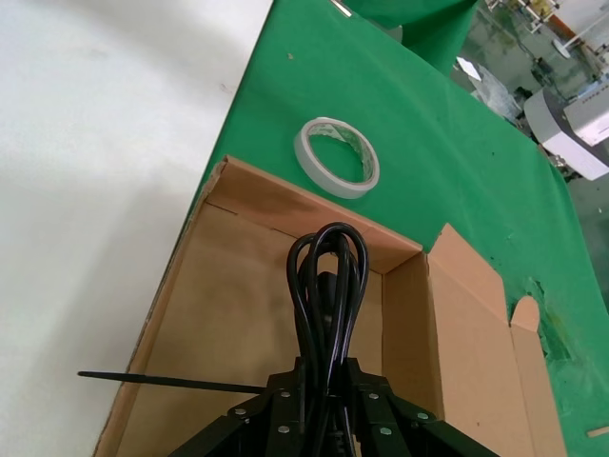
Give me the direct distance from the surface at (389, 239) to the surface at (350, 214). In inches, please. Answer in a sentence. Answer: Taking depth into account, the surface at (389, 239) and the surface at (350, 214) are 1.6 inches apart.
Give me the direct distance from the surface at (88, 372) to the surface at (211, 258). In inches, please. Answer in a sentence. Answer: Taking depth into account, the surface at (88, 372) and the surface at (211, 258) are 3.9 inches apart.
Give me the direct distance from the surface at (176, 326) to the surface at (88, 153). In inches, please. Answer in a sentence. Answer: Taking depth into account, the surface at (176, 326) and the surface at (88, 153) are 5.2 inches apart.
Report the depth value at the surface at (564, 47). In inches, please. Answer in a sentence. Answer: From the lens, the surface at (564, 47) is about 183.0 inches away.
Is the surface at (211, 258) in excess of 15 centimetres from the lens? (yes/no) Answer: yes
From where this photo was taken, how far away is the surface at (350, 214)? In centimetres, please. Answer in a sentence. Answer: Looking through the camera, the surface at (350, 214) is about 28.4 centimetres away.
